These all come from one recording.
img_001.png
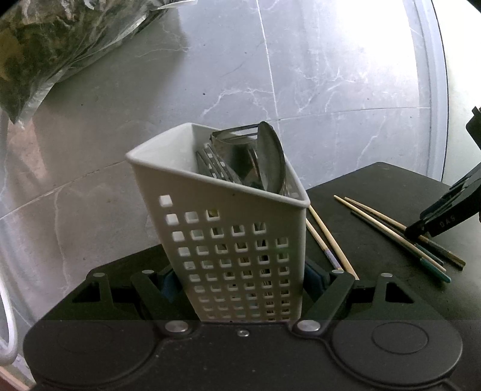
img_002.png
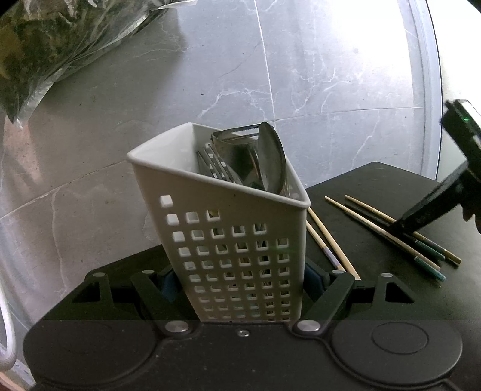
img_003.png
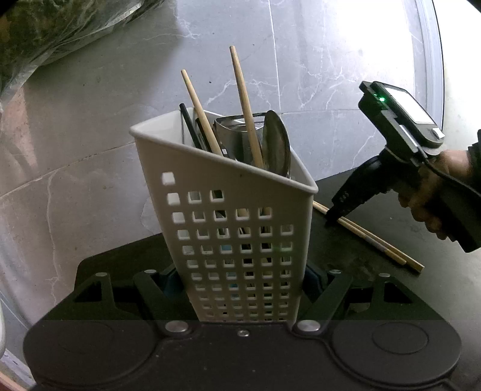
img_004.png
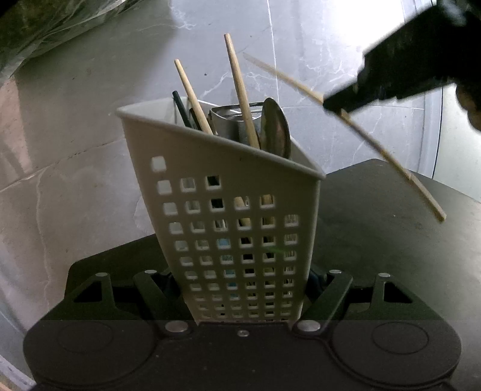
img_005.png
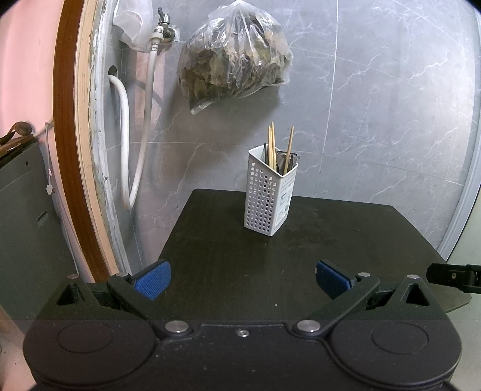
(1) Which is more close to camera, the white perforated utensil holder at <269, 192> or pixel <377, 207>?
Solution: white perforated utensil holder at <269, 192>
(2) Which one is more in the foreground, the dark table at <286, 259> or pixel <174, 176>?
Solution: dark table at <286, 259>
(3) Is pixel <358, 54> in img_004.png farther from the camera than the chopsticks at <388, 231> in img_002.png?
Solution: yes
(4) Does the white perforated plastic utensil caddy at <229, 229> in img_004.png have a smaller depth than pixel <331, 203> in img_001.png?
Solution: yes
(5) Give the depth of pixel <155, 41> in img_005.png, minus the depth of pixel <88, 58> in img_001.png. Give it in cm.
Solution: 24.5
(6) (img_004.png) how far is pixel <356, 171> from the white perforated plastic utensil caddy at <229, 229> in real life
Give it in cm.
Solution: 44.4
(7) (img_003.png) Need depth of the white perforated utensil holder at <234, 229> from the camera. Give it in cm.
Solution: 9.4
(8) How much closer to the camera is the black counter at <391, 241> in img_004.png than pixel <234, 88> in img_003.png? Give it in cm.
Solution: 4.3
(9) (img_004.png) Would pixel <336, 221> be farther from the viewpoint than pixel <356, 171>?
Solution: no
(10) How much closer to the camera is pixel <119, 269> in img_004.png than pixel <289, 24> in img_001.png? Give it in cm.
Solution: 4.6
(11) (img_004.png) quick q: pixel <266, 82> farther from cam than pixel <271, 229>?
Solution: yes
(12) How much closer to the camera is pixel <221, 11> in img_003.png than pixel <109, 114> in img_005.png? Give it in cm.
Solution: 29.6
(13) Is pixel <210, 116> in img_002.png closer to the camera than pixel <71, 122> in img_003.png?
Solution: no
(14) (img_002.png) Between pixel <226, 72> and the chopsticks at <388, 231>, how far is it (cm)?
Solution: 32.3
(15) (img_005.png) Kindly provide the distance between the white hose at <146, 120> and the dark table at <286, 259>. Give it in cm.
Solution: 49.0
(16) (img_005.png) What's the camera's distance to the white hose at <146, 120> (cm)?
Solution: 53.0
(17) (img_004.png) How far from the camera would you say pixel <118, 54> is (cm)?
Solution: 19.4
